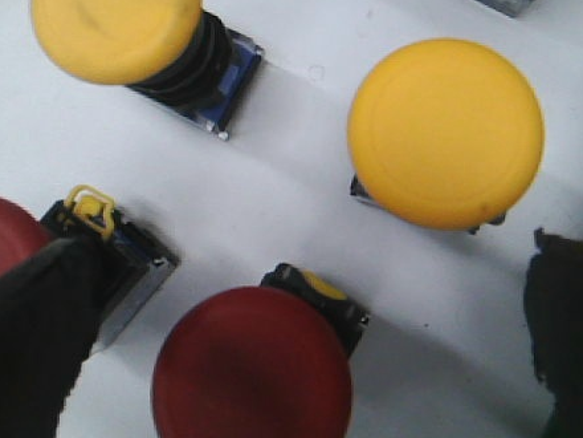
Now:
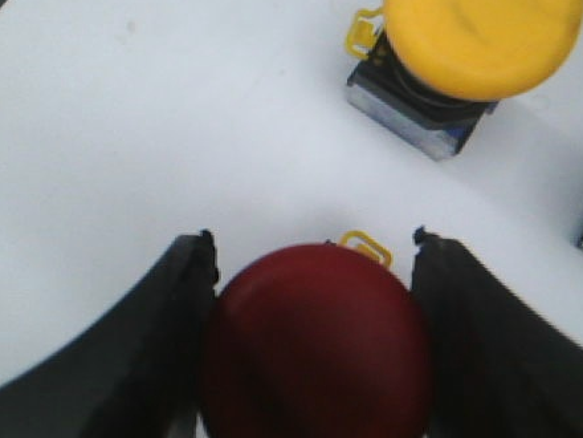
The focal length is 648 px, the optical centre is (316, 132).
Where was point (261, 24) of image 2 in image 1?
hidden
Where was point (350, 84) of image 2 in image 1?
hidden
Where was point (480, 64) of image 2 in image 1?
[104, 54]
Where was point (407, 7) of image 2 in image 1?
[41, 14]
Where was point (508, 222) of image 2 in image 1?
[293, 187]
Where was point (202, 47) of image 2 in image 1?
[10, 70]
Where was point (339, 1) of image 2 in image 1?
hidden
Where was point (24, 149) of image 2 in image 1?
out of view
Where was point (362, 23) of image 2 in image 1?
hidden
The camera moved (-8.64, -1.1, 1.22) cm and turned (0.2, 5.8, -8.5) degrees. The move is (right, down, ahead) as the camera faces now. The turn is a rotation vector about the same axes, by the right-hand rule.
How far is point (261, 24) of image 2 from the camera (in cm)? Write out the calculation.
Match in image 1: hidden, so can't triangulate
Depth ≈ 20.1 cm
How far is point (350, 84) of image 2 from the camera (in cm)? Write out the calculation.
Match in image 1: hidden, so can't triangulate
Depth ≈ 17.8 cm
